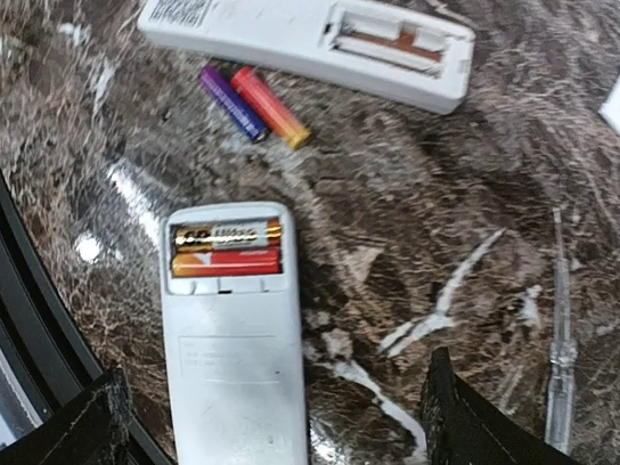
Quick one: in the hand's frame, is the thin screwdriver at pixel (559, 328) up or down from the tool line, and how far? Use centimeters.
2.4 centimeters down

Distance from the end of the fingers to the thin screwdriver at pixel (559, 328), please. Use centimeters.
13.0 centimeters

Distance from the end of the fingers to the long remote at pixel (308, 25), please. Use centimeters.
13.4 centimeters

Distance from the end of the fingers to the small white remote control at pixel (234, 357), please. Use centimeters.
4.6 centimeters

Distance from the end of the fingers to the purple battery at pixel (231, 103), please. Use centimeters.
11.4 centimeters

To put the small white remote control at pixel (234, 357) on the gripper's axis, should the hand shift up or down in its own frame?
down

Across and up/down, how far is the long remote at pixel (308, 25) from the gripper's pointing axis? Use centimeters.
1.3 centimeters right, 8.4 centimeters up

